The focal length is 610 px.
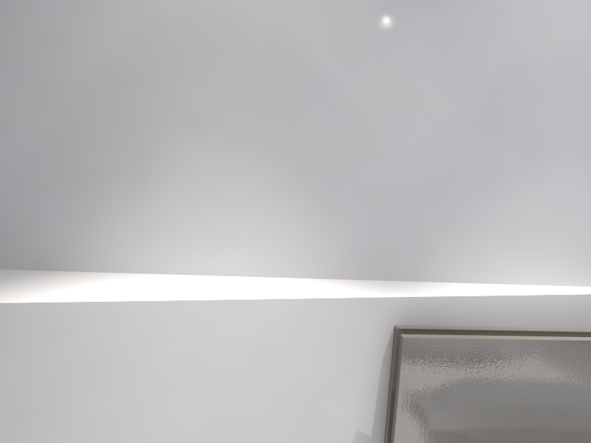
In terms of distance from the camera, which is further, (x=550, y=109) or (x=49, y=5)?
(x=550, y=109)

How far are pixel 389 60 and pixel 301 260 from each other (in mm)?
585

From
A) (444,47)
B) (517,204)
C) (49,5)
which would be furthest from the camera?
(517,204)

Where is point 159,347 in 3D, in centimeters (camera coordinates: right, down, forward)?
(-32, 30, 148)

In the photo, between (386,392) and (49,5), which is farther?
(386,392)

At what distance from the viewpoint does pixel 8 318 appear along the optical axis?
1393mm

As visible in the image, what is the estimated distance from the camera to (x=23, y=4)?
148 centimetres

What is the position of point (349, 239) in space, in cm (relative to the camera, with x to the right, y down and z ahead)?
(15, 5, 169)

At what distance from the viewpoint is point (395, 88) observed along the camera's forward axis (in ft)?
5.30

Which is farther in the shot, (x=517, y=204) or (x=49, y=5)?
(x=517, y=204)

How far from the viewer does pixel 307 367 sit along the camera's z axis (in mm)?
1584

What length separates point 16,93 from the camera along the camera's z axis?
152 centimetres

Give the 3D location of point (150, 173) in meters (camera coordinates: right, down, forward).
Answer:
(-0.37, -0.12, 1.60)

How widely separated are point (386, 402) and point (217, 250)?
61 cm

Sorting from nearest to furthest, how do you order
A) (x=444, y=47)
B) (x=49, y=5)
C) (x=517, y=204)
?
1. (x=49, y=5)
2. (x=444, y=47)
3. (x=517, y=204)

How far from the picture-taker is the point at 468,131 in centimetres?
166

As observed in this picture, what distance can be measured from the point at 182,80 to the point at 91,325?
25.0 inches

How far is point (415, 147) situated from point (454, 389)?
0.64m

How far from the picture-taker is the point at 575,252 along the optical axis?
1775 mm

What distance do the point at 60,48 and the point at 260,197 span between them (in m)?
0.61

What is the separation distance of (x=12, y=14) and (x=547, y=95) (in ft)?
4.55

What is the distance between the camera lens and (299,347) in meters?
1.57

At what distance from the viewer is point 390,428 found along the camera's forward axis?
1.64 m
